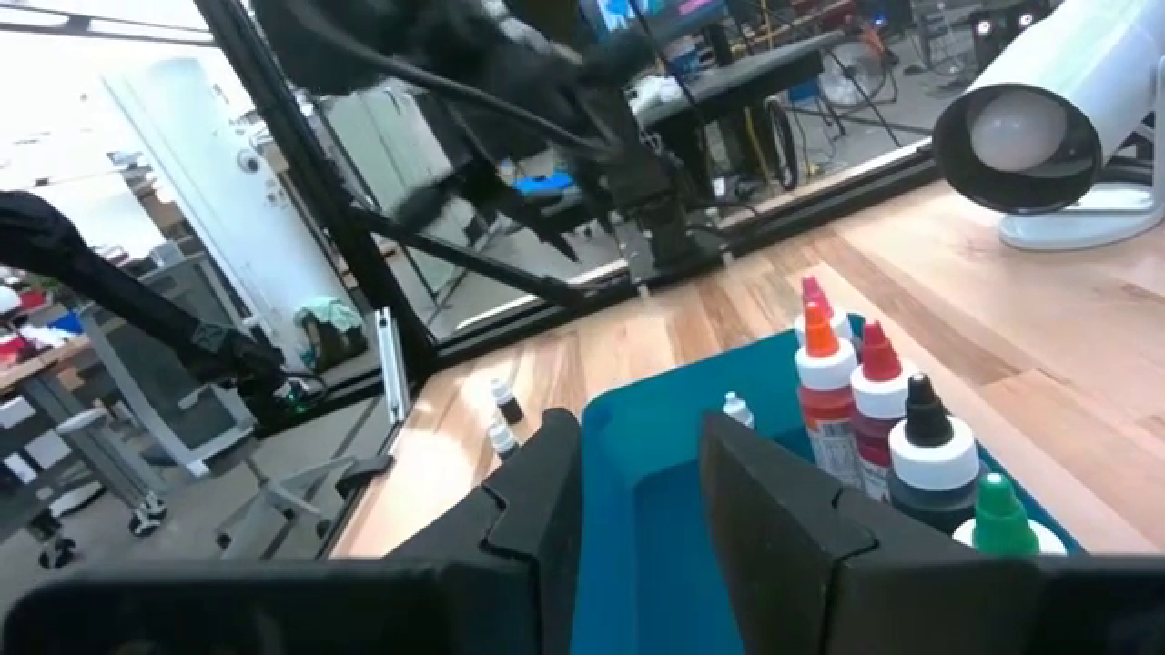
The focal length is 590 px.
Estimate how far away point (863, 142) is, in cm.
340.6
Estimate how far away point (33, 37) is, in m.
3.65
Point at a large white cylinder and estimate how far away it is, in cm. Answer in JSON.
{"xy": [252, 230], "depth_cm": 386.5}
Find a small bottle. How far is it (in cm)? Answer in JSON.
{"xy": [1002, 534], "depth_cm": 15.7}
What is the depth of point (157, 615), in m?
0.04
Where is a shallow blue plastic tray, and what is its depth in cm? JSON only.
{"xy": [652, 608], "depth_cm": 31.7}
